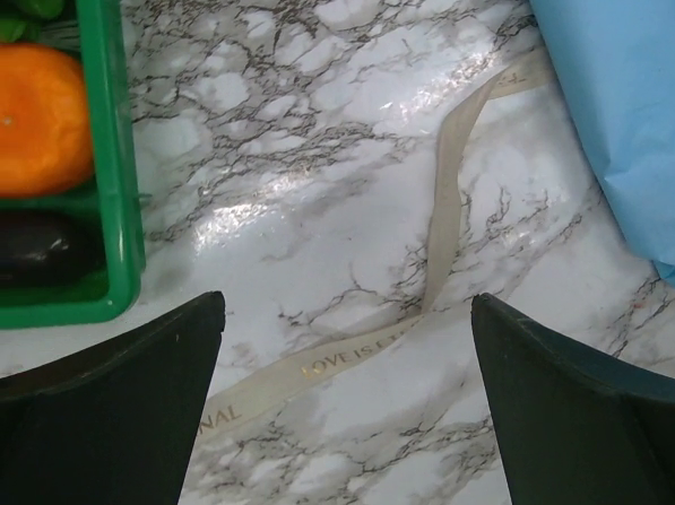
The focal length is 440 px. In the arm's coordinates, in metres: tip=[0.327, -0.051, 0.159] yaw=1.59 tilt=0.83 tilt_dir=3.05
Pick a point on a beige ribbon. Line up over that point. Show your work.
Beige ribbon: pixel (305, 368)
Where the gripper would land: (329, 265)
Error right in the image ≈ -0.015 m
Error up in the image ≈ -0.070 m
Image right, in the arm's axes = (cos(yaw), sin(yaw)) = (cos(1.59), sin(1.59)) = (-0.019, 1.000)
Image up, in the arm's axes = (-sin(yaw), cos(yaw)) = (-1.000, -0.019)
Move = error right * image right + error up * image up = -0.015 * (-0.019, 1.000) + (-0.070) * (-1.000, -0.019) = (0.070, -0.014) m
New position = tip + move = (0.327, -0.051) + (0.070, -0.014) = (0.397, -0.065) m
Distance to move = sqrt(0.070^2 + (-0.014)^2) = 0.071 m
Already lined up (within 0.02 m)? 0.071 >= 0.02, so no
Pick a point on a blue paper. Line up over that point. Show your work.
Blue paper: pixel (634, 37)
Where the gripper would land: (329, 265)
Error right in the image ≈ 0.174 m
Error up in the image ≈ 0.135 m
Image right, in the arm's axes = (cos(yaw), sin(yaw)) = (cos(1.59), sin(1.59)) = (-0.019, 1.000)
Image up, in the arm's axes = (-sin(yaw), cos(yaw)) = (-1.000, -0.019)
Move = error right * image right + error up * image up = 0.174 * (-0.019, 1.000) + 0.135 * (-1.000, -0.019) = (-0.138, 0.171) m
New position = tip + move = (0.327, -0.051) + (-0.138, 0.171) = (0.189, 0.120) m
Distance to move = sqrt((-0.138)^2 + 0.171^2) = 0.220 m
Already lined up (within 0.02 m)? 0.220 >= 0.02, so no
